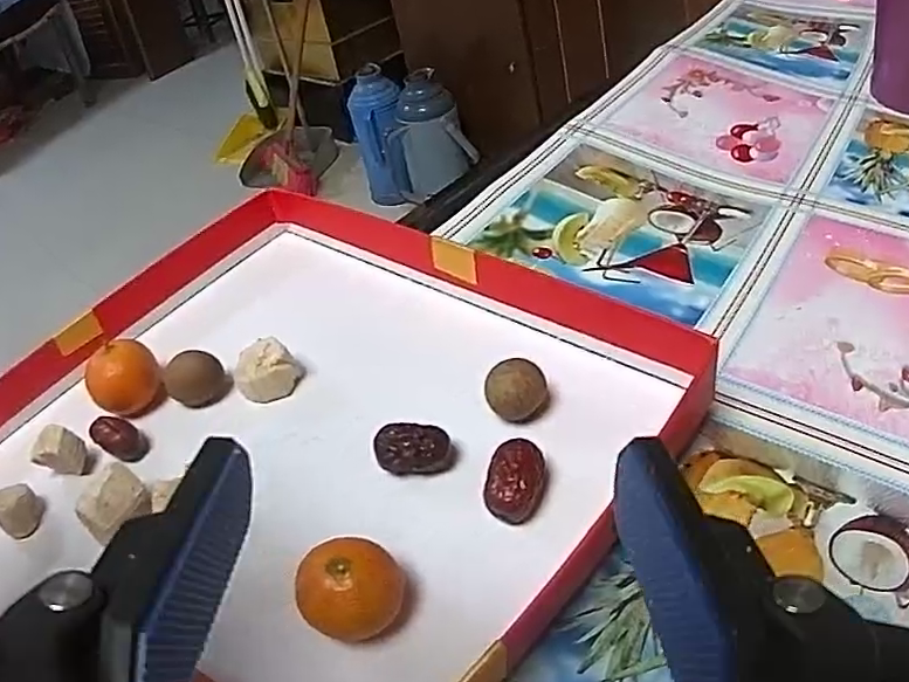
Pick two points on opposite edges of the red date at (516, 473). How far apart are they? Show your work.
True span: about 2.6 cm
Edges: (504, 520), (526, 440)
Span in pixels = sqrt((526 - 504)^2 + (520 - 440)^2) = 83 px
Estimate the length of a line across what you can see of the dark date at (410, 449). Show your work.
True span: about 2.7 cm
Edges: (373, 449), (453, 449)
Span in pixels = 453 - 373 = 80 px
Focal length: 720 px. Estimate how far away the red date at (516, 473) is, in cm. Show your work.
Distance from the camera = focal length * true span / span in pixels = 720 * 2.6 / 83 = 22.6 cm
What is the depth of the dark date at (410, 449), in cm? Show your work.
Distance from the camera = focal length * true span / span in pixels = 720 * 2.7 / 80 = 24.3 cm
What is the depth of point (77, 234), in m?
2.204
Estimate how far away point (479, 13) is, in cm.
155.8
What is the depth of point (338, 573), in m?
0.186
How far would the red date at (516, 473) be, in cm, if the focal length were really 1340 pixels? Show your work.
Distance from the camera = focal length * true span / span in pixels = 1340 * 2.6 / 83 = 42.0 cm
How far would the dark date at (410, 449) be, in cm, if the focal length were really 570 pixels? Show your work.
Distance from the camera = focal length * true span / span in pixels = 570 * 2.7 / 80 = 19.2 cm
